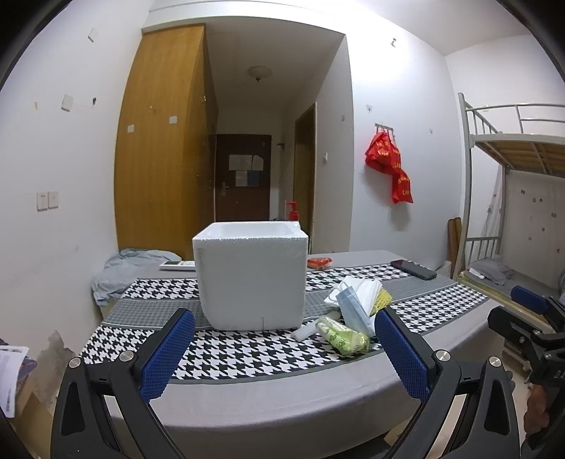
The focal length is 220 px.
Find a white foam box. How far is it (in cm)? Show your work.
Pixel: (250, 265)
Endpoints: (197, 276), (305, 275)
Size in the image = sqrt((305 - 197)**2 + (276 - 275)**2) = 108 px
Physical size ~ 15.8 cm
Depth = focal length * physical size / size in the image = 220 * 15.8 / 108 = 32.2 cm
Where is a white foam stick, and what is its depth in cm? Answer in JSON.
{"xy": [307, 330], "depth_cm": 32.0}
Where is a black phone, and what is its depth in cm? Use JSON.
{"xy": [422, 273], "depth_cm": 54.3}
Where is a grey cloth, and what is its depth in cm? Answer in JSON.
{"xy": [124, 267], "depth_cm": 110.4}
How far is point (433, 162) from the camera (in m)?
1.597
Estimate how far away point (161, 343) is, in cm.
7.0
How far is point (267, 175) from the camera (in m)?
3.729
